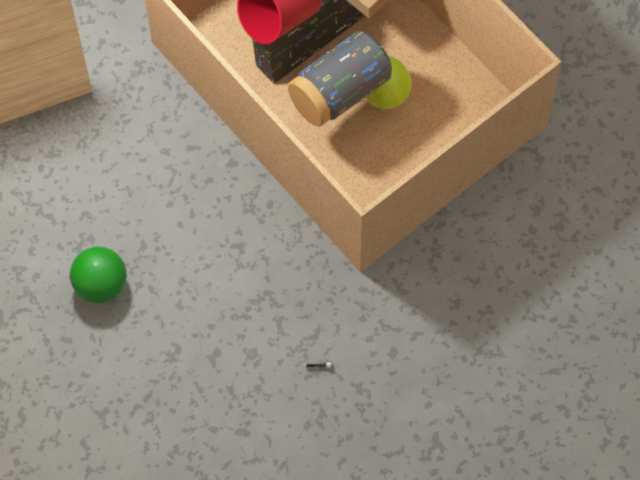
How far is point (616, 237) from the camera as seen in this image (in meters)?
2.563

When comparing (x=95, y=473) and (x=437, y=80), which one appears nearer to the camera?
(x=95, y=473)

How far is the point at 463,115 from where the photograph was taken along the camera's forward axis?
2.622 meters

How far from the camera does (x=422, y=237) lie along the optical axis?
256.5 centimetres

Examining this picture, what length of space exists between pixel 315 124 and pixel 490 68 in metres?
0.255

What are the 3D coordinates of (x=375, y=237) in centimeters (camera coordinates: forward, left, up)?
(248.5, -6.4, 0.3)

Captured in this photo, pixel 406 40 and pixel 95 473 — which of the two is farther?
pixel 406 40

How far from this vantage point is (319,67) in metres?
2.501

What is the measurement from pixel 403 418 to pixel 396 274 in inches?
7.04

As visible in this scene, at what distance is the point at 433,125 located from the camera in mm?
2618

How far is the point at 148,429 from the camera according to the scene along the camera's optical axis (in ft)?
8.123

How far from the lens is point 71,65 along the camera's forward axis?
8.397ft

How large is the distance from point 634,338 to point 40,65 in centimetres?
76.9

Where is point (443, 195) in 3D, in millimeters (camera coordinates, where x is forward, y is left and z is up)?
(2544, -146, 53)

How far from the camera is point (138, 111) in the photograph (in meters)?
2.631

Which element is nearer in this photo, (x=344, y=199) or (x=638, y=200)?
(x=344, y=199)

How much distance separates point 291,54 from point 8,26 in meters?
0.369
